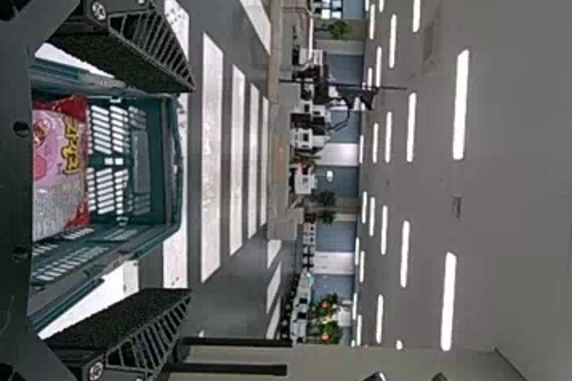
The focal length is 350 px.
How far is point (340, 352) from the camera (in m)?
2.986
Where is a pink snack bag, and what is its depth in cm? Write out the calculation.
Location: (60, 116)
Edge pixels: (60, 101), (62, 231)
Span in the image = √((62 − 60)² + (231 − 101)²) = 130 px
Actual span ≈ 16.2 cm
Depth = focal length × actual span / span in the image = 350 × 16.2 / 130 = 43.6 cm
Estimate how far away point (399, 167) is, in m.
7.365
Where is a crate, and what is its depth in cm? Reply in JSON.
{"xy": [135, 172], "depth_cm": 49.7}
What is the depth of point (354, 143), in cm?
1404.6
